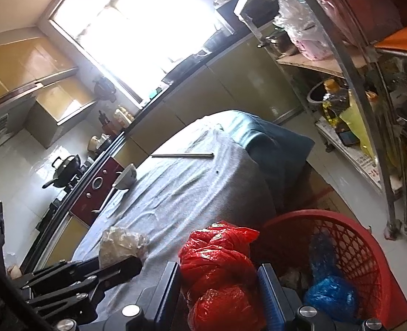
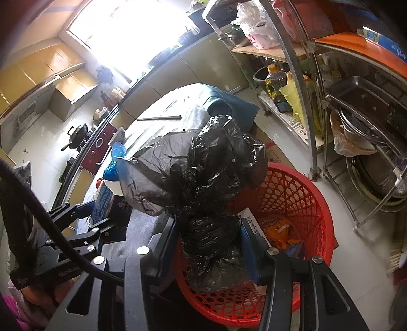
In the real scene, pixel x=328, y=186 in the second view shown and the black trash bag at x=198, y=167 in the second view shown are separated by 745 mm, point to point.
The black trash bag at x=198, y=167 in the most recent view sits 99 mm from the camera.
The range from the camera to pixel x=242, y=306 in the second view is 167 mm.
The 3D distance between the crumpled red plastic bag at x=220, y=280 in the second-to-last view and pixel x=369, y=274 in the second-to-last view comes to 200 mm.
